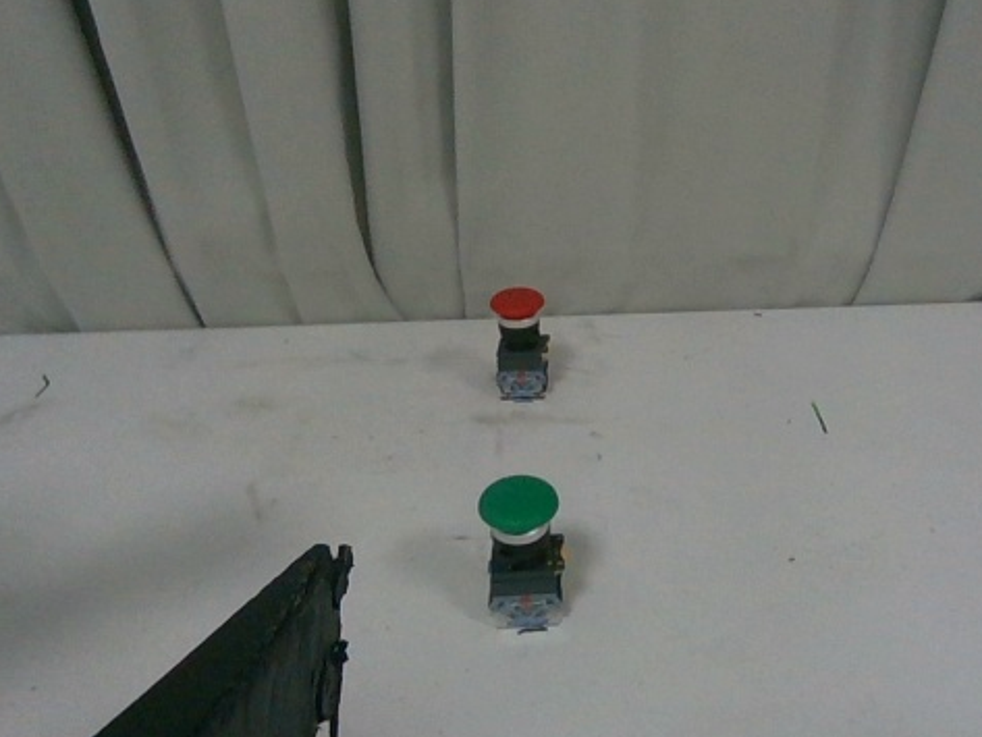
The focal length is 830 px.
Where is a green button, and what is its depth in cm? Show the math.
Location: (522, 503)
Edges: (478, 505), (557, 505)
Span in the image = 557 − 478 = 79 px
Physical span ≈ 3.7 cm
Distance = focal length × physical span ÷ span in the image = 830 × 3.7 ÷ 79 = 38.9 cm
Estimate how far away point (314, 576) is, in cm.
9.1
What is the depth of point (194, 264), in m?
0.674
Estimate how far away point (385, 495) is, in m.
0.522
